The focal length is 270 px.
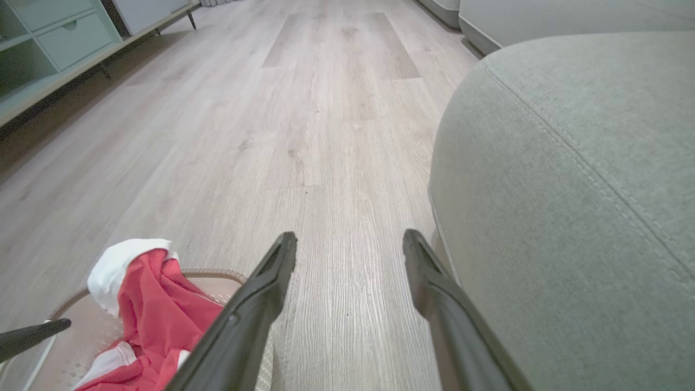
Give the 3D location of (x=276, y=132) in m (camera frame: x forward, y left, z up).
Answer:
(0.936, 0.242, 0.221)

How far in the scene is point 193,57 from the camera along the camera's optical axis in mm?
1699

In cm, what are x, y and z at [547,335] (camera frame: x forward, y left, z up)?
(19.6, -14.7, -10.2)

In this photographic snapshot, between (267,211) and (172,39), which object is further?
(172,39)

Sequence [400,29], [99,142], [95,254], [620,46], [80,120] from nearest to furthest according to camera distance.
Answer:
[620,46], [95,254], [99,142], [80,120], [400,29]

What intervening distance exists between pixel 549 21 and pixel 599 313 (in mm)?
886

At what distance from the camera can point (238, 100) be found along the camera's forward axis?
1.157m

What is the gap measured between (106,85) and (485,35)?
1987mm

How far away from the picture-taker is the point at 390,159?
766mm

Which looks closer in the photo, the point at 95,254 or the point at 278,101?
the point at 95,254

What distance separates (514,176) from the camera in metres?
0.239

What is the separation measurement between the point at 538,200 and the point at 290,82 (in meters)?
1.222

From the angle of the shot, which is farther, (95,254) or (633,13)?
(95,254)

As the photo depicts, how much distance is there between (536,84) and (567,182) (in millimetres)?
116

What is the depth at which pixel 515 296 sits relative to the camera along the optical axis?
0.234 m

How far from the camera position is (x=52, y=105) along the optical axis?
54.74 inches

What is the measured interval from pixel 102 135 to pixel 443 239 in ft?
4.395

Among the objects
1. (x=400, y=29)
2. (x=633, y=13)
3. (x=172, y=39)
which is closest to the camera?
(x=633, y=13)

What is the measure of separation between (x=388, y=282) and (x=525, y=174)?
13.31 inches

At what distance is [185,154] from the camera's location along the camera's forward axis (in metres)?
0.893

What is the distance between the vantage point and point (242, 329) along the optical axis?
7.2cm

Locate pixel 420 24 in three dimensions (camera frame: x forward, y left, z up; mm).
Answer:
(1713, -469, 1096)

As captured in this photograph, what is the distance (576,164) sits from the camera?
7.48 inches
